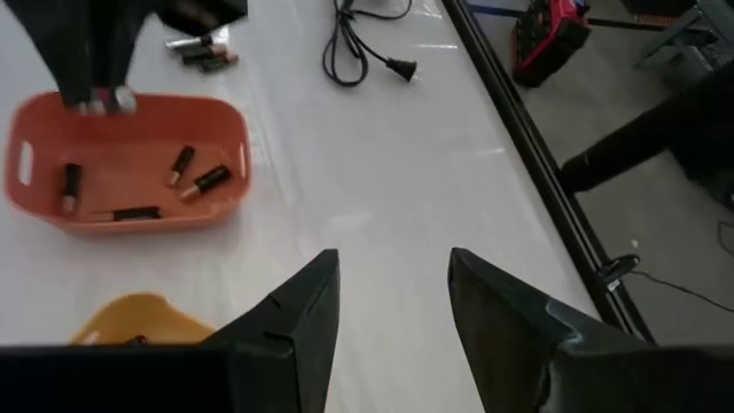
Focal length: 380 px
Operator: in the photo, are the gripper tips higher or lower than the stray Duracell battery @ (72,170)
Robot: Lower
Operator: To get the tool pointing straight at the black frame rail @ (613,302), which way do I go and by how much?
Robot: Right by 276 millimeters, then down by 200 millimeters
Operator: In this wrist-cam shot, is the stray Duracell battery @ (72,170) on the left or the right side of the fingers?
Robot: Left
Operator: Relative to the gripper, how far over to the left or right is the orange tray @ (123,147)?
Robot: Left by 221 millimeters
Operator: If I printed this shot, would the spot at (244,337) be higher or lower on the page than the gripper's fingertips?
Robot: Lower
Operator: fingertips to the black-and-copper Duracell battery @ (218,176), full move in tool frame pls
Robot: Left by 141 millimeters, then down by 35 millimeters, then forward by 223 millimeters
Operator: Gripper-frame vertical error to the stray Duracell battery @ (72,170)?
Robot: Down by 21 millimeters
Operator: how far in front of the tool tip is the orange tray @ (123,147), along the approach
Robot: Roughly 224 millimeters
